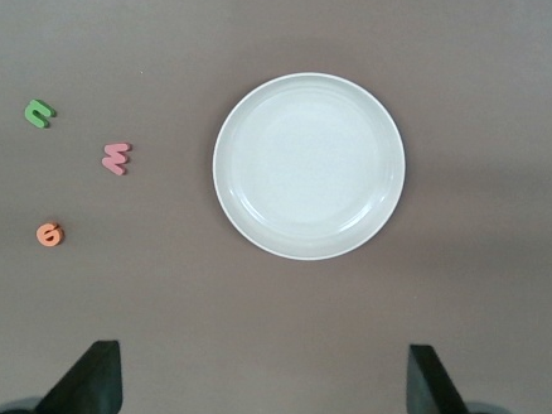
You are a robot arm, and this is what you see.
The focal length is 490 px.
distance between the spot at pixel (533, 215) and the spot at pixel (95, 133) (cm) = 48.7
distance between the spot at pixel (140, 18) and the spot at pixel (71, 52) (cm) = 8.2
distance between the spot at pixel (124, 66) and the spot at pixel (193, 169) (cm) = 12.8
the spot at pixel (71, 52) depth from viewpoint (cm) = 50.2
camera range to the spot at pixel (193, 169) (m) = 0.533
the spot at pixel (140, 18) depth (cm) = 48.8
